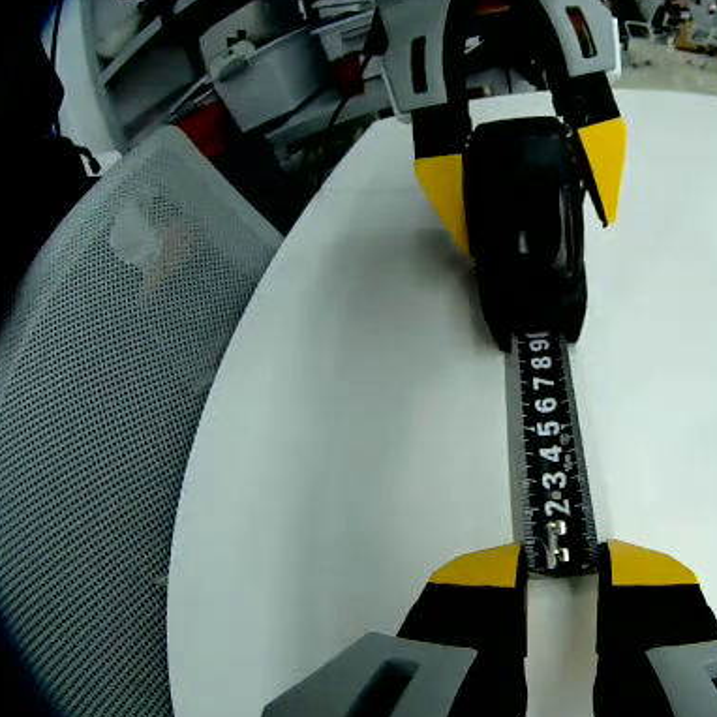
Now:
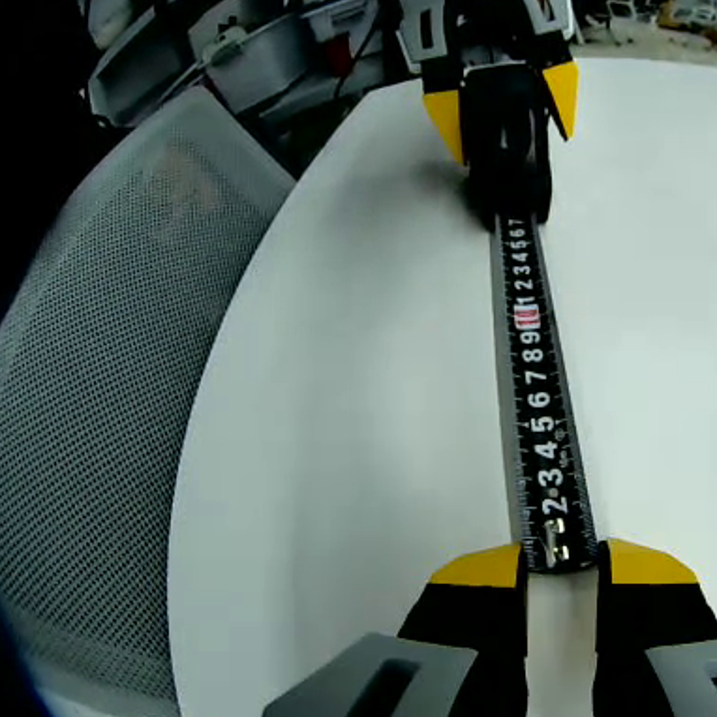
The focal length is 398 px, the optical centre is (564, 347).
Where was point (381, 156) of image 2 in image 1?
[379, 213]
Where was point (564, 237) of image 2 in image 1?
[600, 361]
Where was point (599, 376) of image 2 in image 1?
hidden
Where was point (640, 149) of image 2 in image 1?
[687, 220]
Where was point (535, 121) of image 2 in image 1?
[567, 205]
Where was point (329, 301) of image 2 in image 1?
[312, 427]
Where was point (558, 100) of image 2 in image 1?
[597, 171]
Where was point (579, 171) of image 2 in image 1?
[615, 254]
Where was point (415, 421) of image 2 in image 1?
hidden
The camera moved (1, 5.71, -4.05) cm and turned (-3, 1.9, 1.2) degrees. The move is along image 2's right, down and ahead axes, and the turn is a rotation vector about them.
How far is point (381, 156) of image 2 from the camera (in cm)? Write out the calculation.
In image 1: (379, 213)
Lens distortion: too large to triangulate
Depth by eye ≈ 29.6 cm
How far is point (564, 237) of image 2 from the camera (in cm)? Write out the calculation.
In image 1: (600, 361)
Lens distortion: small
With the camera's turn undone = (600, 361) rotated by (3, -1.9, -1.2) degrees = (587, 340)
Parallax in y = 340 − 237 = 103 px
Pixels from centre = 340 − 347 = -7 px
Depth = (focal length × move down − pixels from centre × move ahead) ÷ parallax = (398 × 5.71 − (-7) × (-4.05)) ÷ 103 = (2272.58 − 28.35) ÷ 103 = 2244.23 ÷ 103 = 21.8 cm
